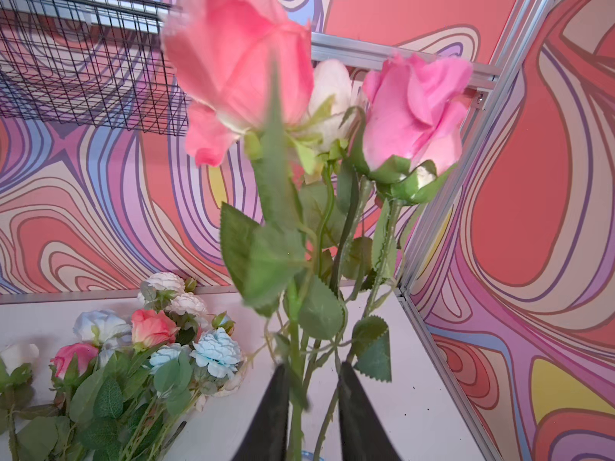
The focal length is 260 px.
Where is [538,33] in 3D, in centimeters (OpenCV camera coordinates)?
(34.8, -27.7, 38.5)

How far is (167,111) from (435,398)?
636mm

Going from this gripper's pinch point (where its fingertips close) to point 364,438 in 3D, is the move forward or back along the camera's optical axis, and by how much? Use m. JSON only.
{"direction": "back", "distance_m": 0.034}

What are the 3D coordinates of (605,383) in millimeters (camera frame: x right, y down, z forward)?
(356, 171, 305)

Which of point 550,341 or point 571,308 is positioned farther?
point 550,341

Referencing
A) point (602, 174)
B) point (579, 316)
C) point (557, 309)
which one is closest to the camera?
point (602, 174)

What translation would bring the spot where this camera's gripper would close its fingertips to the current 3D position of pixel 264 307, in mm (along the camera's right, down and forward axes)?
(-17, -22, 7)

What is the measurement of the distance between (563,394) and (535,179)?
0.925 feet

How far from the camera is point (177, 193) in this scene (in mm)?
477

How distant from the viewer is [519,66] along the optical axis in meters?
0.409

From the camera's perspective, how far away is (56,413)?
33.9 centimetres

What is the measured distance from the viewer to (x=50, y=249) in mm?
489

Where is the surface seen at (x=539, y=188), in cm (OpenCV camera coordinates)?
(34.3, -5.8, 37.8)

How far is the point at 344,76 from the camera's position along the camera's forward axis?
4.33 inches

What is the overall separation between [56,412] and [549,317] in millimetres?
686

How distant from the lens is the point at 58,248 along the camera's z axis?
491 mm

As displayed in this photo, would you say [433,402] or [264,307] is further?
[433,402]

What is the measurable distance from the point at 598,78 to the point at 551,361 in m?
0.351

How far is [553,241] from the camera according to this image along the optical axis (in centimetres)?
36.0

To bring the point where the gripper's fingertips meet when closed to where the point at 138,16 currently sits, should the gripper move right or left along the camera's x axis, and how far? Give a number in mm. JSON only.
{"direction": "left", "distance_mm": 198}

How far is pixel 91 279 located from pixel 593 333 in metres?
0.832

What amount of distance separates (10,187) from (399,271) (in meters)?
0.777

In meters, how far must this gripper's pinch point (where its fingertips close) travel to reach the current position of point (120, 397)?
0.366

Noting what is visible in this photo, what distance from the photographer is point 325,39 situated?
13.94 inches

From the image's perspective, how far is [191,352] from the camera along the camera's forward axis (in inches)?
14.28

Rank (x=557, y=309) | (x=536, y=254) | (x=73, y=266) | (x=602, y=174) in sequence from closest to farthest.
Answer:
(x=602, y=174) → (x=557, y=309) → (x=536, y=254) → (x=73, y=266)
